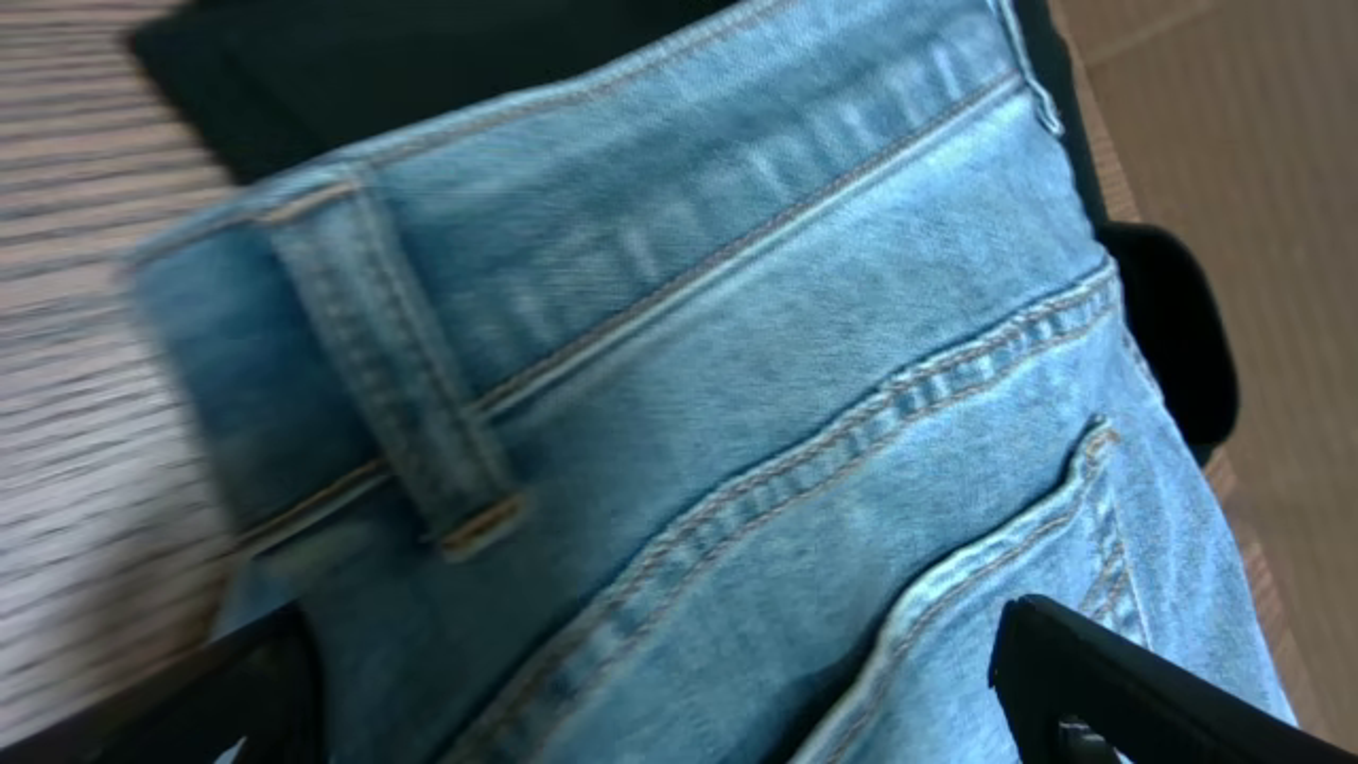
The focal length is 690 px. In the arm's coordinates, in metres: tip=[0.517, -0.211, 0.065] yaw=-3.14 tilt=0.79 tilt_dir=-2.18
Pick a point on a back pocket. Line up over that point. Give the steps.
Back pocket: at (917, 712)
Spot straight below the gripper: (639, 622)
Error right in the image ≈ 0.058 m
Error up in the image ≈ -0.019 m
Image right, in the arm's axes = (cos(yaw), sin(yaw)) = (cos(-3.14), sin(-3.14)) = (-1.000, -0.002)
Image up, in the arm's axes = (-sin(yaw), cos(yaw)) = (0.002, -1.000)
Move = error right * image right + error up * image up = 0.058 * (-1.000, -0.002) + (-0.019) * (0.002, -1.000) = (-0.058, 0.019) m
Target = tip + move = (0.517, -0.211) + (-0.058, 0.019) = (0.459, -0.192) m
Distance to move = sqrt((-0.058)^2 + 0.019^2) = 0.061 m
Lined up before the move (within 0.02 m)? 0.061 >= 0.02, so no
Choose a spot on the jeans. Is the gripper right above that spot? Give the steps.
Jeans: at (671, 391)
Spot straight below the gripper: (639, 622)
Error right in the image ≈ 0.003 m
Error up in the image ≈ 0.035 m
Image right, in the arm's axes = (cos(yaw), sin(yaw)) = (cos(-3.14), sin(-3.14)) = (-1.000, -0.002)
Image up, in the arm's axes = (-sin(yaw), cos(yaw)) = (0.002, -1.000)
Move = error right * image right + error up * image up = 0.003 * (-1.000, -0.002) + 0.035 * (0.002, -1.000) = (-0.003, -0.035) m
Target = tip + move = (0.517, -0.211) + (-0.003, -0.035) = (0.514, -0.246) m
Distance to move = sqrt((-0.003)^2 + (-0.035)^2) = 0.035 m
Lined up (within 0.02 m)? 0.035 >= 0.02, so no
